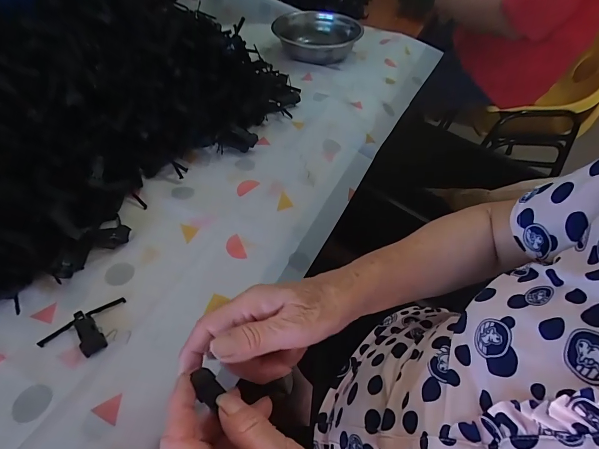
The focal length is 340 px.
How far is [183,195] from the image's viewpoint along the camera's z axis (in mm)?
493

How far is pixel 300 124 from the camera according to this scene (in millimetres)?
613

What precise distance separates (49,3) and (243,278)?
1.579 ft

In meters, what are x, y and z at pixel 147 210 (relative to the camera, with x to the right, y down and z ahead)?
(-0.211, -0.019, 0.478)

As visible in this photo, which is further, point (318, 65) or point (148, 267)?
point (318, 65)

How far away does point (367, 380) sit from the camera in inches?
12.73

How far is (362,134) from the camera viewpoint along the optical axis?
23.29 inches

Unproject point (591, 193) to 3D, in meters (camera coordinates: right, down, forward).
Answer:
(0.219, -0.023, 0.245)

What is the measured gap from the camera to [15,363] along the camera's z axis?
339mm

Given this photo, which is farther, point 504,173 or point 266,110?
point 504,173

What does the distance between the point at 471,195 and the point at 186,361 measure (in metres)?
1.078

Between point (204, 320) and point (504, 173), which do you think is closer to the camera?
point (204, 320)

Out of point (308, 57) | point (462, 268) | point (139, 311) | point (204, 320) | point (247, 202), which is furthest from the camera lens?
point (308, 57)

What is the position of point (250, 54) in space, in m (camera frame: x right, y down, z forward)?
(-0.096, -0.338, 0.677)

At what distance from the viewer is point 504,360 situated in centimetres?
22.2

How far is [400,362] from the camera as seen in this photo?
0.314 metres

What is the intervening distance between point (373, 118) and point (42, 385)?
60.7 cm

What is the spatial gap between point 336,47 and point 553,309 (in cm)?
66.3

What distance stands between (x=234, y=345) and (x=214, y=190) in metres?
0.312

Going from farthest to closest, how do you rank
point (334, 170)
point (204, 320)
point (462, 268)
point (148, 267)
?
point (334, 170) → point (148, 267) → point (462, 268) → point (204, 320)

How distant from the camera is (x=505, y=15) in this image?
2.488 ft

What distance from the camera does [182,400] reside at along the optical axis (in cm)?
20.2

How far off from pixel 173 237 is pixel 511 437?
0.401 m
